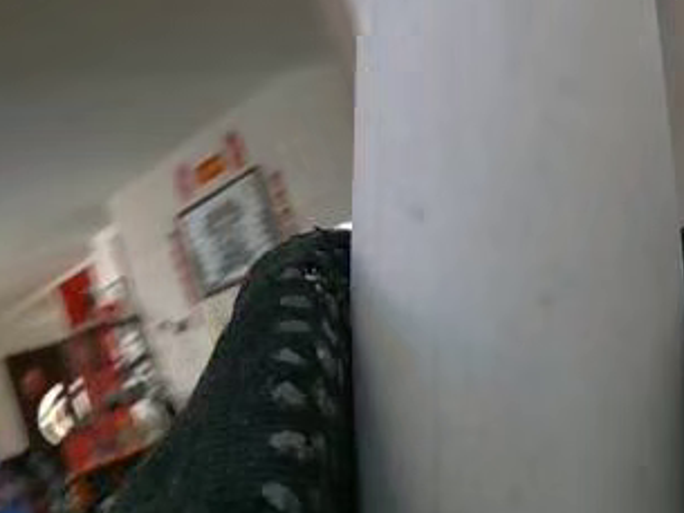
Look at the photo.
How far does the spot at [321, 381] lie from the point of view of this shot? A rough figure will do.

~3 inches

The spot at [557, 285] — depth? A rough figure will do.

~3 inches

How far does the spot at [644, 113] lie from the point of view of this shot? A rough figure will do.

~3 inches

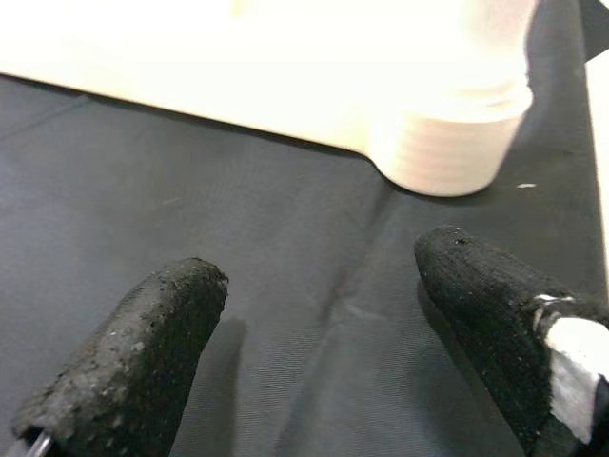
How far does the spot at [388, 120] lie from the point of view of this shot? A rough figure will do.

~6 inches

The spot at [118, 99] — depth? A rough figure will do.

~9 inches

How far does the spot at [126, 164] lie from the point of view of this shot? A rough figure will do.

~7 inches

